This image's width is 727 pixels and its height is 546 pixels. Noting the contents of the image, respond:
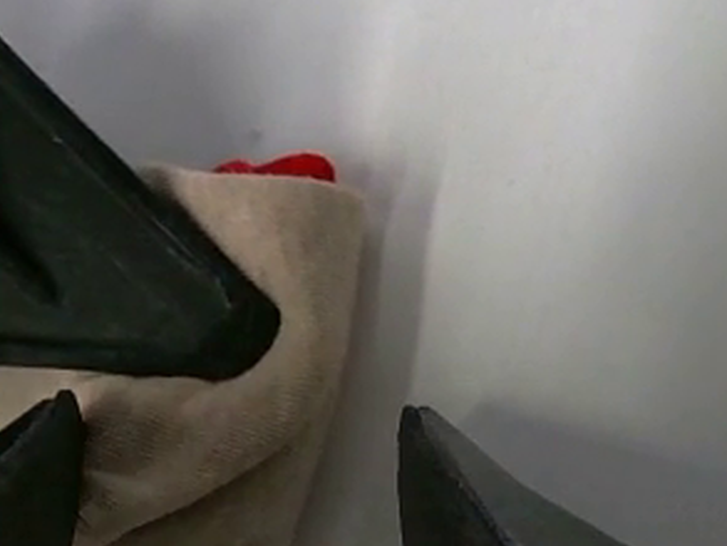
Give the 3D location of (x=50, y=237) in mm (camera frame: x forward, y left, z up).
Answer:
(147, 48, 6)

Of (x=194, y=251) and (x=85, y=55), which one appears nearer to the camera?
(x=194, y=251)

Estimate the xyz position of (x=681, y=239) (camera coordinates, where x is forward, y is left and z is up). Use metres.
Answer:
(0.154, -0.048, 0.005)

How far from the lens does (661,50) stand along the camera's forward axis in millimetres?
165

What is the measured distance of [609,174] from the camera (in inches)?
6.43

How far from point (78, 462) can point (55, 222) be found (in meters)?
0.037

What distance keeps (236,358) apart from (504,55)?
0.075m

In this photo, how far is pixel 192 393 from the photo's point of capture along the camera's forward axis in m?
0.151

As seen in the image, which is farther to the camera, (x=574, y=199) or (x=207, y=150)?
(x=207, y=150)

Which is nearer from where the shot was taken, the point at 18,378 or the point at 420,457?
the point at 420,457

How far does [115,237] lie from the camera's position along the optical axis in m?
0.148

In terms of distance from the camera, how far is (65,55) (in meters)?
0.244

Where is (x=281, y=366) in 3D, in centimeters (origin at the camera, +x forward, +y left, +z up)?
(15.3, 1.3, -1.5)

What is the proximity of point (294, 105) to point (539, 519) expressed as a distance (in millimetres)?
122

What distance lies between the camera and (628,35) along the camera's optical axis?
16.9 centimetres

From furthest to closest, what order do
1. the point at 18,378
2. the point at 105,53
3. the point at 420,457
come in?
the point at 105,53
the point at 18,378
the point at 420,457

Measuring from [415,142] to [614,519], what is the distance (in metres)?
0.076

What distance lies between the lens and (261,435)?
15.1cm

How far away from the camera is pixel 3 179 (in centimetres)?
14.6

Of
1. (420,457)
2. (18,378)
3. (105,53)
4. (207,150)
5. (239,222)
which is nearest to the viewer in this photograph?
(420,457)

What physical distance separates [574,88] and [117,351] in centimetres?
8.9

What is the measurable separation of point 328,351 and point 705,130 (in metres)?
0.069

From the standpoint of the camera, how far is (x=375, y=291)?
17.9 cm
